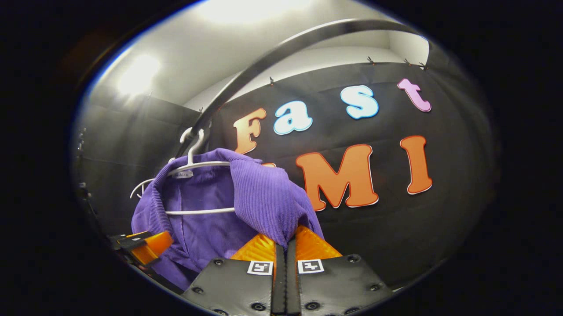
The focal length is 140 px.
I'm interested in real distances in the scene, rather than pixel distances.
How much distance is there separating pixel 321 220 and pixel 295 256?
0.626 metres

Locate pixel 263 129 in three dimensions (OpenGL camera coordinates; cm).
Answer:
(-12.4, 23.4, -89.0)

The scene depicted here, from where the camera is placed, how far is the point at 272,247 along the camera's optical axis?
91mm

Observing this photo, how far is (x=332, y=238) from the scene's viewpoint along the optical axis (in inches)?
22.56

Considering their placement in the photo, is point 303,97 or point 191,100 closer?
point 303,97

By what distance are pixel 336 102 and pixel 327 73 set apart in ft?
1.059

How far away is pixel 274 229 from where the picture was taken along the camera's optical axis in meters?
0.108

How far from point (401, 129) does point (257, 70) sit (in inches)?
30.13

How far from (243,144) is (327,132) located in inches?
22.20

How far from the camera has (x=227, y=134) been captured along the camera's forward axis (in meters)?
1.041

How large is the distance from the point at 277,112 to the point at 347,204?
0.741 metres

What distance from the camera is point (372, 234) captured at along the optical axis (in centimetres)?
49.4

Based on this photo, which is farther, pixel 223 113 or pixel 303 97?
pixel 223 113

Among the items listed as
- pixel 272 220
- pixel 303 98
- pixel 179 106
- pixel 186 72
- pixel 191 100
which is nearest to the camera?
pixel 272 220

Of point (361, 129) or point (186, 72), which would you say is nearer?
point (361, 129)

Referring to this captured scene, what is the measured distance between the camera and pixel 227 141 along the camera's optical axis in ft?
3.365

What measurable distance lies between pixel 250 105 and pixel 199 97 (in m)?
1.536

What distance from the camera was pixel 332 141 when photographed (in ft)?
2.226

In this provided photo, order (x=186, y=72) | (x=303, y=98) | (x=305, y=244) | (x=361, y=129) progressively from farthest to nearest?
1. (x=186, y=72)
2. (x=303, y=98)
3. (x=361, y=129)
4. (x=305, y=244)

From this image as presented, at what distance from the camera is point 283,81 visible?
92.7 centimetres

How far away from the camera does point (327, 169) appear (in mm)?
661

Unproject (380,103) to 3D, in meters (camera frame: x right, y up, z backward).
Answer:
(0.549, 0.367, -0.588)

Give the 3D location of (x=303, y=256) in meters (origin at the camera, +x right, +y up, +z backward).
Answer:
(0.015, -0.076, -0.077)
